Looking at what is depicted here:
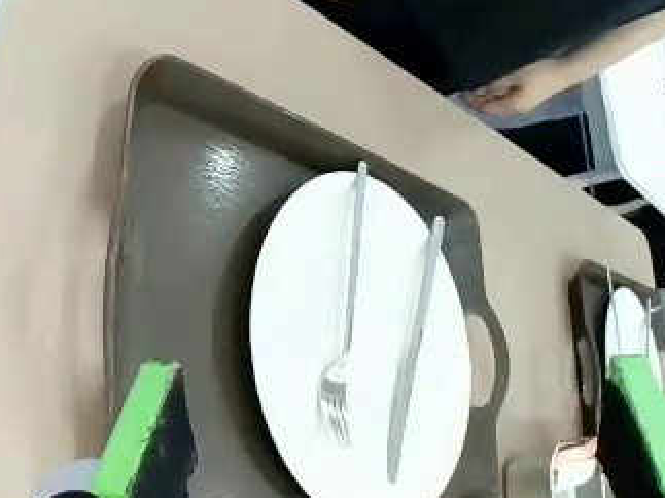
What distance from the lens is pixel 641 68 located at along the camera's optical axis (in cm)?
156.8

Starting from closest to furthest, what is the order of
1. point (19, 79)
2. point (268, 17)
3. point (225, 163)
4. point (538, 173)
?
point (19, 79), point (225, 163), point (268, 17), point (538, 173)

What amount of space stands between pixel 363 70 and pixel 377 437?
0.307m

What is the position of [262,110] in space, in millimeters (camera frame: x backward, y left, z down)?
(-480, 46, -90)

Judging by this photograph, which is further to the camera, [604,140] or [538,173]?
[604,140]

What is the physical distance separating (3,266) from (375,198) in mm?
297

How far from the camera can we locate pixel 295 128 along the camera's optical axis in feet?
1.655

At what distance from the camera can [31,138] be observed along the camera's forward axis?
0.371 meters

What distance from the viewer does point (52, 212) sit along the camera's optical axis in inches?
14.73

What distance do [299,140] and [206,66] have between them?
0.270 feet

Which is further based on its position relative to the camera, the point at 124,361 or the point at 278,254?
the point at 278,254

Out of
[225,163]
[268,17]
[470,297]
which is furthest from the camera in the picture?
[470,297]

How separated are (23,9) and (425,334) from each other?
0.380 meters

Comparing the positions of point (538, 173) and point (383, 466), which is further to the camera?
point (538, 173)

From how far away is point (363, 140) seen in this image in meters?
0.609

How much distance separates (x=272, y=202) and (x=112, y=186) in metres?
0.129

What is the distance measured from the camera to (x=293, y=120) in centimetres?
49.7

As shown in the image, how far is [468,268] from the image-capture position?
65.9 cm

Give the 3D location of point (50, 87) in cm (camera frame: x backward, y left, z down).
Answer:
(-38.5, 15.6, -8.5)

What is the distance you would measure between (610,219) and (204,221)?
0.812 m

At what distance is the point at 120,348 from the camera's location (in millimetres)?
386

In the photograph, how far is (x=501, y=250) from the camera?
0.770 metres

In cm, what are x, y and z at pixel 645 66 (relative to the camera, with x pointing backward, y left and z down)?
(-162.4, -73.9, -42.2)
